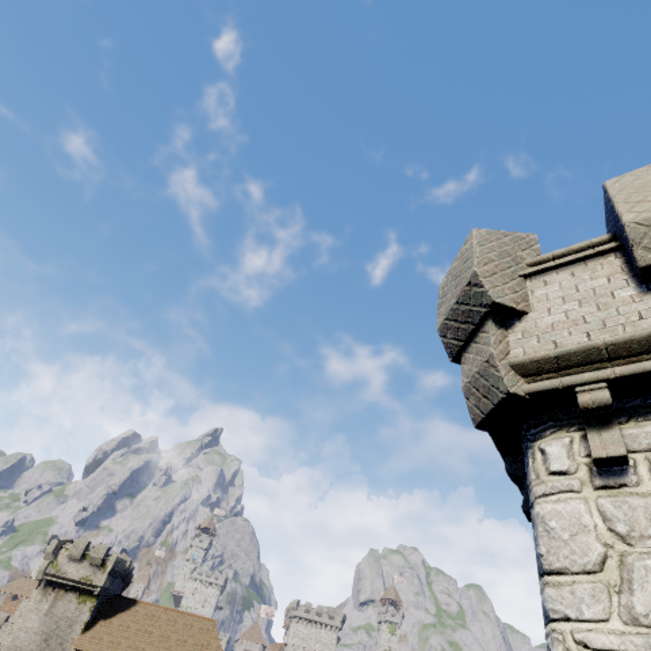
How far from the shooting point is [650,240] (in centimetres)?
517

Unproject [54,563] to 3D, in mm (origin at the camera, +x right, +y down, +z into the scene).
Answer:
(-27782, 24802, 43878)

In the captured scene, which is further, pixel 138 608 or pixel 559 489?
pixel 138 608

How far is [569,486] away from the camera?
175 inches

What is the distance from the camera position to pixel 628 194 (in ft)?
18.9

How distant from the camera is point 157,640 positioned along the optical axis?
4221 cm

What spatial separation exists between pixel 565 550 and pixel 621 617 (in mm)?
691

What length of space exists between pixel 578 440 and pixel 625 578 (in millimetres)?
1488

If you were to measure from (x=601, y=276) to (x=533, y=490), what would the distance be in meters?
2.98

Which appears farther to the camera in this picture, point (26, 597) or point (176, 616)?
point (26, 597)

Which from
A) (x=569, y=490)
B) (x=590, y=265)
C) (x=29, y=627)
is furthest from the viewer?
(x=29, y=627)

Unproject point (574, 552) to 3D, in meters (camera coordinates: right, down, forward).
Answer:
(2.45, 2.24, 3.98)

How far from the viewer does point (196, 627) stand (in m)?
44.7

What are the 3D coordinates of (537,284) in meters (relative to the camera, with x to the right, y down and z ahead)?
(3.08, -0.55, 6.20)

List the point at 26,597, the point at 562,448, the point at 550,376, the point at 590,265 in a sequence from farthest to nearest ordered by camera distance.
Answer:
1. the point at 26,597
2. the point at 590,265
3. the point at 550,376
4. the point at 562,448

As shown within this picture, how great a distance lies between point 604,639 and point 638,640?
248 mm

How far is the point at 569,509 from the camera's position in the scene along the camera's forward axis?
428cm

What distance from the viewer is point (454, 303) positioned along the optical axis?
678cm

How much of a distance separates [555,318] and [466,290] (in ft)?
4.40

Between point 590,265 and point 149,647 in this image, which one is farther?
point 149,647

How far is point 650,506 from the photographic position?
392cm

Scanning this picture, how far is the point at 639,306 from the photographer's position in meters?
5.03

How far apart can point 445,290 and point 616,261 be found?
99.3 inches
